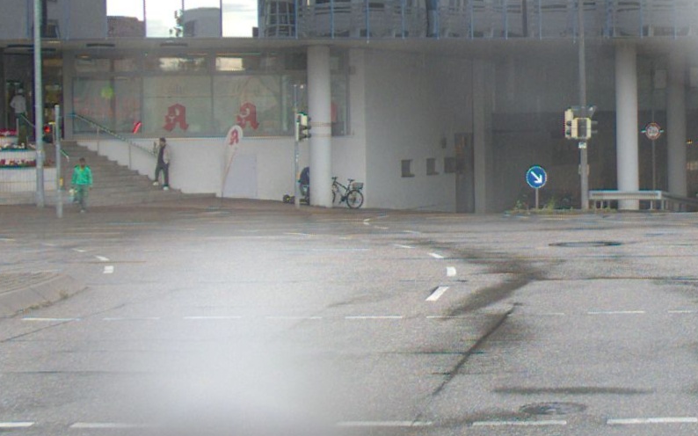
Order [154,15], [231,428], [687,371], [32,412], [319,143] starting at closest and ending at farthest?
[231,428]
[32,412]
[687,371]
[154,15]
[319,143]

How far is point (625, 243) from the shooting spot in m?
21.3

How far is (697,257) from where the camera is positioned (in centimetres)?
1801

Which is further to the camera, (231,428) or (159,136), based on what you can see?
(159,136)

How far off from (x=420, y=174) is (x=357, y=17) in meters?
11.4

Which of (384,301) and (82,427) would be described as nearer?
(82,427)

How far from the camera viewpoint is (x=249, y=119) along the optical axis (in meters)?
52.5

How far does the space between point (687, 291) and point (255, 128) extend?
39932 mm

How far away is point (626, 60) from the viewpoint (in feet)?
170

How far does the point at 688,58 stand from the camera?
59.1 metres

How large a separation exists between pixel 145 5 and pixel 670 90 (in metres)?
23.4

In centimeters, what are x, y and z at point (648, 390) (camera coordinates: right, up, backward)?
(170, -95, -804)

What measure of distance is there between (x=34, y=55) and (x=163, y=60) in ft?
18.6

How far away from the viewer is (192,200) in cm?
5005

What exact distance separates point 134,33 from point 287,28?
4.83m

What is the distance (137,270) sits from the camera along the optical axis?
730 inches

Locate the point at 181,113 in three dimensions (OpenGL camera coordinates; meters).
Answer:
(-5.96, 3.59, -52.36)

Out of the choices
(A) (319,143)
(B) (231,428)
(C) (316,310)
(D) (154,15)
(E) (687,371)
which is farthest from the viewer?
(A) (319,143)

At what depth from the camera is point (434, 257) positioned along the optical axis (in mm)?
19563

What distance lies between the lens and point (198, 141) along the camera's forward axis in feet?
172

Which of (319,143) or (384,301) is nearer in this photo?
(384,301)

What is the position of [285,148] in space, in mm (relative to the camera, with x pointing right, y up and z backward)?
(-2285, 2436, -52670)

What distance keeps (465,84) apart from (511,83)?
2.50 meters
